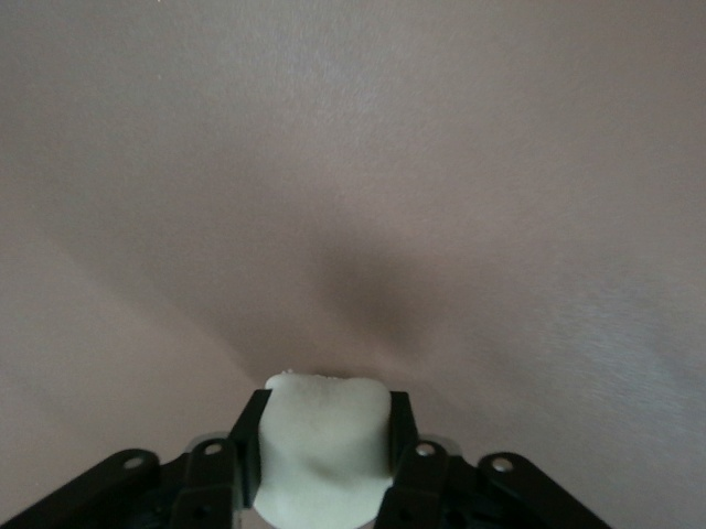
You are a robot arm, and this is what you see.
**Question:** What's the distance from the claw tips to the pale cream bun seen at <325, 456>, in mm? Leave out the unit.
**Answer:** 37

